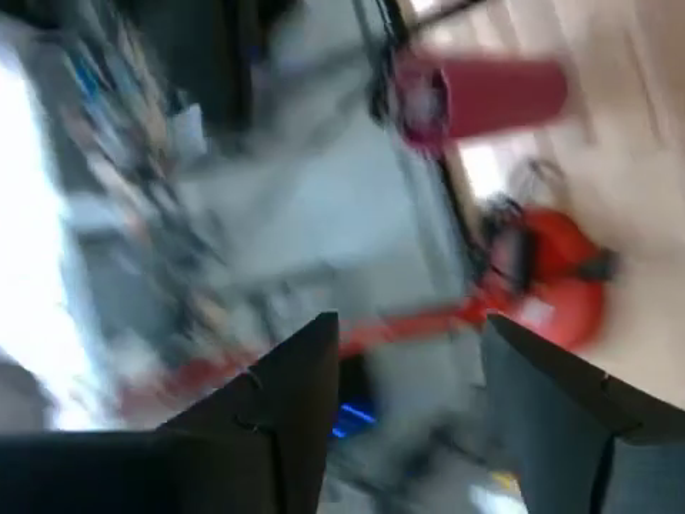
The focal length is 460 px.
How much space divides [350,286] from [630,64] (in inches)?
105.24

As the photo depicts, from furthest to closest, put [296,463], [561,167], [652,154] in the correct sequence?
[561,167], [652,154], [296,463]

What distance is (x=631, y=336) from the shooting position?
36.8 centimetres

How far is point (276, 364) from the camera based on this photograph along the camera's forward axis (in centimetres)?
7.9

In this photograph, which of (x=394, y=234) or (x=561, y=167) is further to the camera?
(x=394, y=234)

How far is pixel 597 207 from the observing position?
37.3 cm

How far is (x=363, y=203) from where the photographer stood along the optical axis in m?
2.619

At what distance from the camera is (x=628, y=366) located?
37.7 cm

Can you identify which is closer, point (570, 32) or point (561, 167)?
point (570, 32)

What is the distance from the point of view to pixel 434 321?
414 millimetres

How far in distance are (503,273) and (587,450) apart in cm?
37.0

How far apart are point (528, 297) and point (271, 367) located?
35.9 centimetres

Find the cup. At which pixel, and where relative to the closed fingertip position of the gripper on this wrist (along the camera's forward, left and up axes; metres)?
(478, 97), offset (0.207, -0.077, 0.131)

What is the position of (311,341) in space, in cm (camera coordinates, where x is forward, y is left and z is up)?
(8.9, 0.6, -1.6)

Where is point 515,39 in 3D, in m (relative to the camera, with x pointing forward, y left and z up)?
(0.410, -0.158, 0.198)

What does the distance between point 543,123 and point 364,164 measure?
2190mm

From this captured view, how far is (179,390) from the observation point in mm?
446

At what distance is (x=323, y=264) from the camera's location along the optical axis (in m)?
2.994
